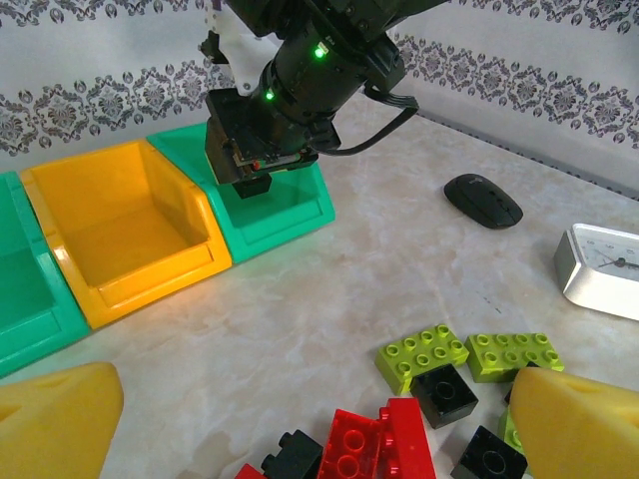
Input: Would taping a card over the left half of the image leave the orange bin @ column 132, row 230 mostly uncovered?
[A] no
[B] yes
Output: A
Input: For a narrow frame that holds only half the photo, right or left, which half should go in so the orange bin @ column 132, row 230 is excluded?
[A] left
[B] right
Output: B
